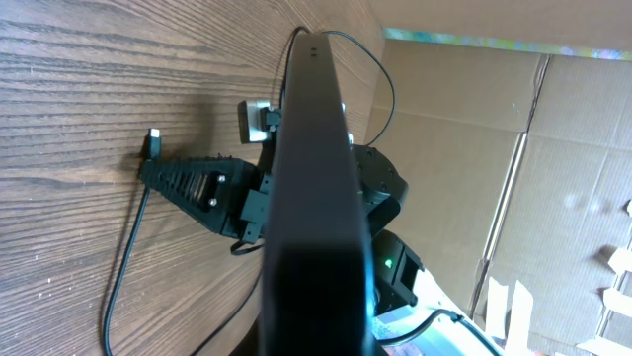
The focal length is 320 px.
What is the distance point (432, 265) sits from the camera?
100.2cm

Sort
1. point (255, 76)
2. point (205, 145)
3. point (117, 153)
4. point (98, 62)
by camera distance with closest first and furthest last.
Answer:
point (98, 62), point (117, 153), point (205, 145), point (255, 76)

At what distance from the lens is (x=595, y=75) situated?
816 mm

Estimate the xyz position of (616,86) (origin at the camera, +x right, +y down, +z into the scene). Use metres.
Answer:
(0.757, -0.232, 0.803)

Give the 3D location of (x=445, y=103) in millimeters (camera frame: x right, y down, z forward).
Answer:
(383, -224, 951)

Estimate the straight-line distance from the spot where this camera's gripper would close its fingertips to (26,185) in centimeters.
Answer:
22.2

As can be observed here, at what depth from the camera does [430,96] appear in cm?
96.5

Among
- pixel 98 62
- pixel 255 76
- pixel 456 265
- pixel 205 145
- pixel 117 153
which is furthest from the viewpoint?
pixel 456 265

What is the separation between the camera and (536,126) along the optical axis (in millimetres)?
871

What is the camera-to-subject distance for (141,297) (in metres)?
0.321

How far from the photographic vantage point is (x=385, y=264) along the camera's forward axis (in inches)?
12.71

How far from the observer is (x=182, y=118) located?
12.49 inches

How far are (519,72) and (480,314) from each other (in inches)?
27.99

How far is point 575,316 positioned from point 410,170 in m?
0.598

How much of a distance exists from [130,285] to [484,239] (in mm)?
929

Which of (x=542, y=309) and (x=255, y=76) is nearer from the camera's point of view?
(x=255, y=76)

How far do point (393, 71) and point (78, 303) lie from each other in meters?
0.961

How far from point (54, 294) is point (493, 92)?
40.05 inches

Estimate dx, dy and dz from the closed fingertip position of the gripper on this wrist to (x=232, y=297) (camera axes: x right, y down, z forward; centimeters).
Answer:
(-12.8, 14.8, 39.6)

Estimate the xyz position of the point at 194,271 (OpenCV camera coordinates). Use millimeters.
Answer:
(-150, 113, 390)

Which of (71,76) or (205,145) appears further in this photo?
(205,145)

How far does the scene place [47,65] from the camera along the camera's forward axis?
0.203 meters

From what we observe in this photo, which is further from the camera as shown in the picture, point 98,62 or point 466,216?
point 466,216

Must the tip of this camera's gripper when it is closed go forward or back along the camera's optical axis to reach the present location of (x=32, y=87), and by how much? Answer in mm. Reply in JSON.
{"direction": "forward", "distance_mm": 103}

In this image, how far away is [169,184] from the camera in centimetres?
26.7

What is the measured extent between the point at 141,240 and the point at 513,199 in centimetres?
94.0

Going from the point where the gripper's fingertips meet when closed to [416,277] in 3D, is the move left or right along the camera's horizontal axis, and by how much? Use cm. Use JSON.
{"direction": "right", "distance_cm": 10.6}
